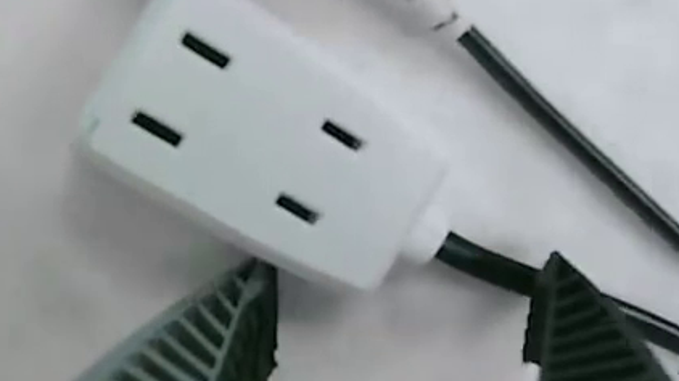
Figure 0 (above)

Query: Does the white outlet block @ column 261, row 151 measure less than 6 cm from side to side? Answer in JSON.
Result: {"result": true}
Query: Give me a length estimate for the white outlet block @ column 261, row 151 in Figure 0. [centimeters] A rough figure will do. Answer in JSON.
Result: {"result_cm": 5}
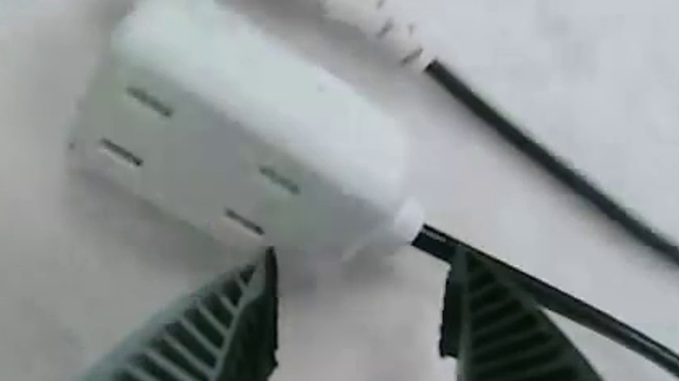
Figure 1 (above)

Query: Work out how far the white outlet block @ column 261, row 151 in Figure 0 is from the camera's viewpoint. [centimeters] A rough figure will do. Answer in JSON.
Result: {"result_cm": 10}
